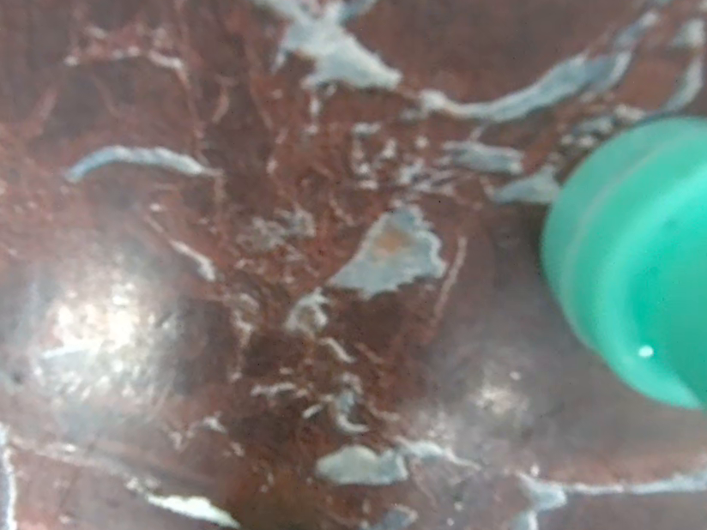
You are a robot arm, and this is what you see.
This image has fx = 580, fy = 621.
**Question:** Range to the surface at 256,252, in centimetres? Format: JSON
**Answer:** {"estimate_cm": 7.2}

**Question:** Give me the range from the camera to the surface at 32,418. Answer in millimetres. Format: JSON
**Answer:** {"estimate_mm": 80}

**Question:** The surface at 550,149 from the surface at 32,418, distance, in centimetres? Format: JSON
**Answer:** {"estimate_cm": 7.8}

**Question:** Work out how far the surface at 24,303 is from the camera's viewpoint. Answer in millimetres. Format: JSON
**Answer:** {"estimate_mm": 72}

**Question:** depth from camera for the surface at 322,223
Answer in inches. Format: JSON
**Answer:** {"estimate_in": 2.8}

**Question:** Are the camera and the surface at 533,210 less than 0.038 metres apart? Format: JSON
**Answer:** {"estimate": false}

